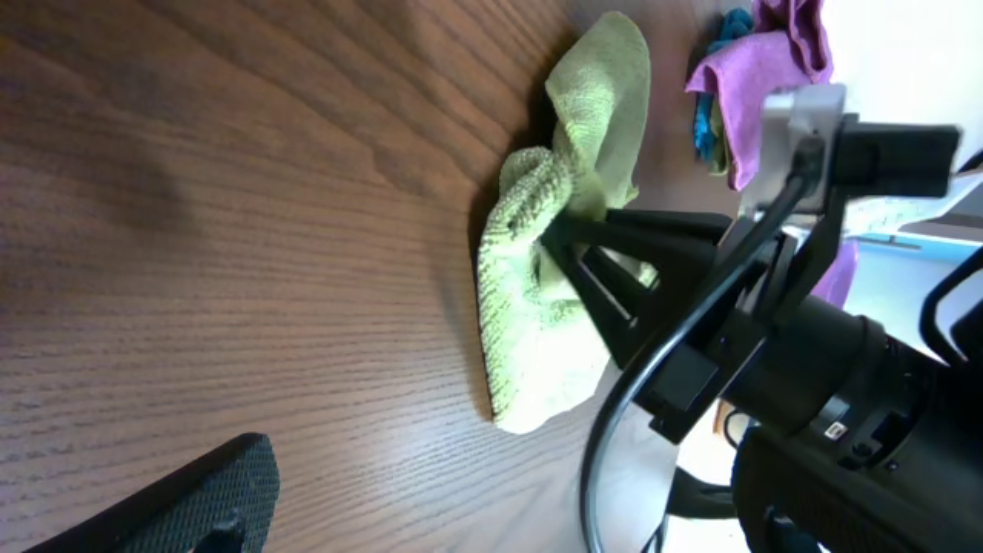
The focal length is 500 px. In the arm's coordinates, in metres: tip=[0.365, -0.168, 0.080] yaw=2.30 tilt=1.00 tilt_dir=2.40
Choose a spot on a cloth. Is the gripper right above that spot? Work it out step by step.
Cloth: at (547, 355)
Spot straight below the gripper: (223, 330)
Offset right in the image ≈ 0.155 m
Offset up in the image ≈ -0.074 m
Image right, in the arm's axes = (cos(yaw), sin(yaw)) = (cos(2.30), sin(2.30)) = (-0.666, 0.746)
Image up, in the arm's axes = (-sin(yaw), cos(yaw)) = (-0.746, -0.666)
Move = offset right · image right + offset up · image up = 0.155 · (-0.666, 0.746) + (-0.074) · (-0.746, -0.666) = (-0.048, 0.165) m
New position = tip + move = (0.365, -0.168) + (-0.048, 0.165) = (0.317, -0.003) m
Distance to move = √((-0.048)² + 0.165²) = 0.172 m
Lined up (within 0.02 m)? 0.172 ≥ 0.02, so no
